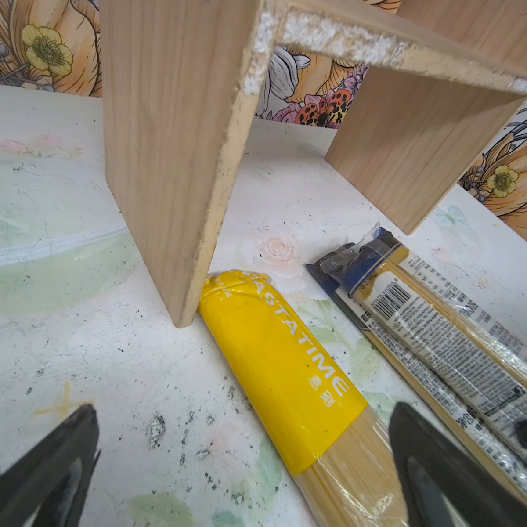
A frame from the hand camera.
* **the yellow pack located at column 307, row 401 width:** 0.071 m.
